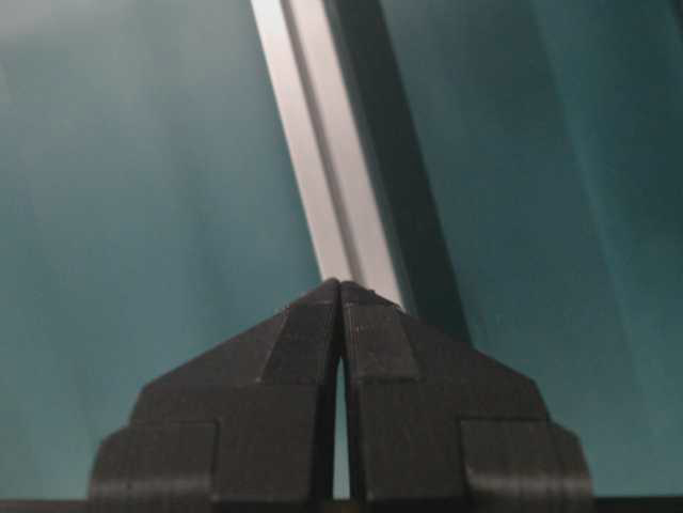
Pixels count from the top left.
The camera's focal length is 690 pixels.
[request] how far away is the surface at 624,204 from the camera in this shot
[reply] 31.6 centimetres
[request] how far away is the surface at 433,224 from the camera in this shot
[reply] 33.3 centimetres
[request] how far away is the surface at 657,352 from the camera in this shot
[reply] 31.2 centimetres
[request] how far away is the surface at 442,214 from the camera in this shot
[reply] 33.2 centimetres
